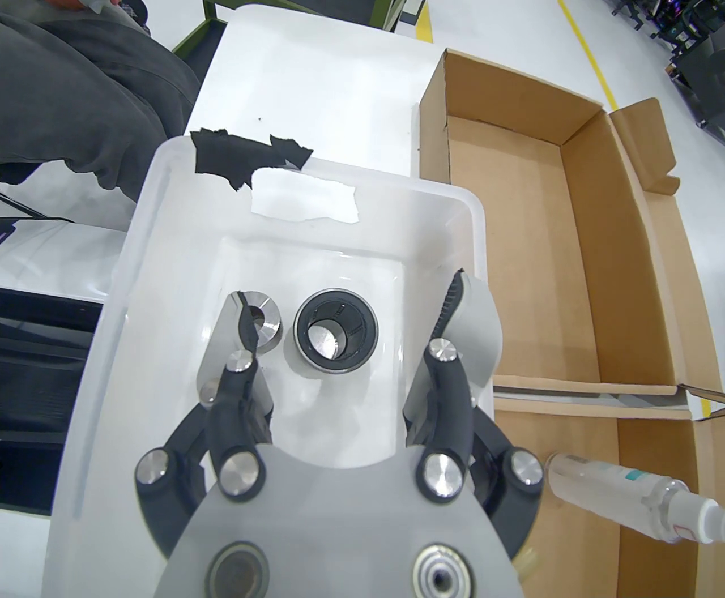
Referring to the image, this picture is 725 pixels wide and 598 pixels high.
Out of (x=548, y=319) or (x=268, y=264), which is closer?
(x=268, y=264)

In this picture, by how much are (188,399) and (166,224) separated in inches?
5.05

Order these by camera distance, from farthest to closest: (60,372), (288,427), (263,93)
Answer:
(60,372) > (263,93) > (288,427)

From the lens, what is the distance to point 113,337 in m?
0.120

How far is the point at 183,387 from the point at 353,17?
0.888 m

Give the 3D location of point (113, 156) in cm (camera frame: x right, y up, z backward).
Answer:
(-33.0, 18.0, -35.3)

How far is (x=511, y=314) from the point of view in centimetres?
26.7

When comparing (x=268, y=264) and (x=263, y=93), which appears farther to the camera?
(x=263, y=93)

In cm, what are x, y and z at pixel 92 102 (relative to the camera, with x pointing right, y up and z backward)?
(-33.6, 23.7, -31.7)

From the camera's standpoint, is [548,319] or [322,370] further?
[548,319]

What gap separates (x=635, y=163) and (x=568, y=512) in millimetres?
455

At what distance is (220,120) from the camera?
10.80 inches

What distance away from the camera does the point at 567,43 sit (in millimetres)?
1825

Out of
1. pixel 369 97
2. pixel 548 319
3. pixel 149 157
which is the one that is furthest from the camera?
pixel 149 157

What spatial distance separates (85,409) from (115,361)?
2.3 cm

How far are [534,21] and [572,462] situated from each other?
288.6cm

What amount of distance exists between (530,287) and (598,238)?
0.105 metres

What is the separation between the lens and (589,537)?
219 mm

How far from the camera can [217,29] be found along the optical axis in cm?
90.1

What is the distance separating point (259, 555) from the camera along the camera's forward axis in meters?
0.046

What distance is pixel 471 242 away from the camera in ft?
0.560

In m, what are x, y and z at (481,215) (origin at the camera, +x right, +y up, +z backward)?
(0.082, 0.047, -0.174)

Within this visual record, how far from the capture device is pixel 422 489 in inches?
2.16
